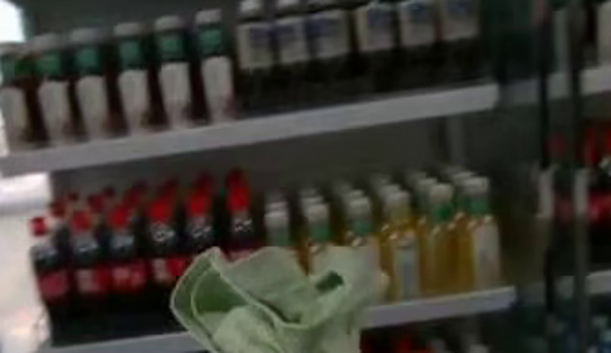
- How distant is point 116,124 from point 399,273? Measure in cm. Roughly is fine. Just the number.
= 57
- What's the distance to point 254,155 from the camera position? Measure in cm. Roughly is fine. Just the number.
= 136
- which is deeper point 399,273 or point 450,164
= point 450,164
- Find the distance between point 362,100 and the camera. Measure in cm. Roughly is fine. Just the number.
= 108
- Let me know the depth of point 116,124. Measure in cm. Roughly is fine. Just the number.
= 107
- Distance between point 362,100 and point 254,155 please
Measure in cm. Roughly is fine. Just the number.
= 36
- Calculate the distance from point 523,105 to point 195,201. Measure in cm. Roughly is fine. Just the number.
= 57
